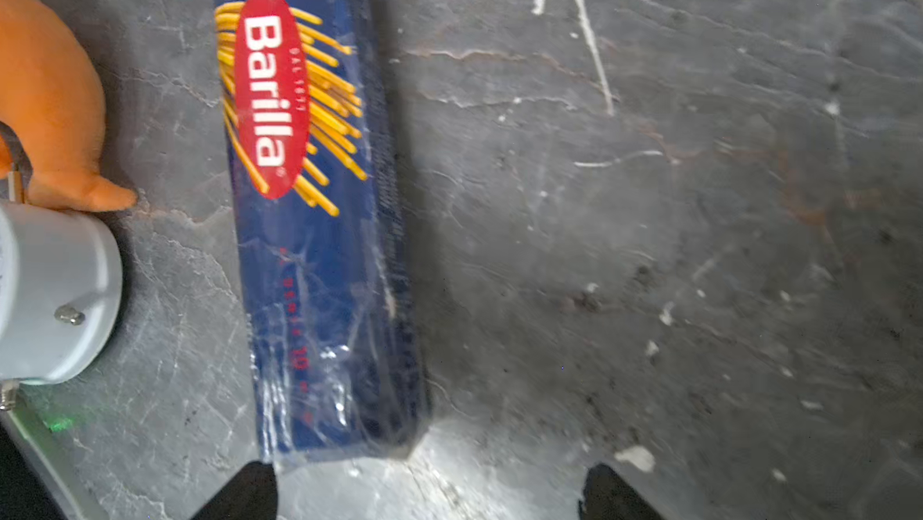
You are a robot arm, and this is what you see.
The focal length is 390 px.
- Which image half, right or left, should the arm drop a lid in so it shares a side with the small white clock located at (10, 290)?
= left
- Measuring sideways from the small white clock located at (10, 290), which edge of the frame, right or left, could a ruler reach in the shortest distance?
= left
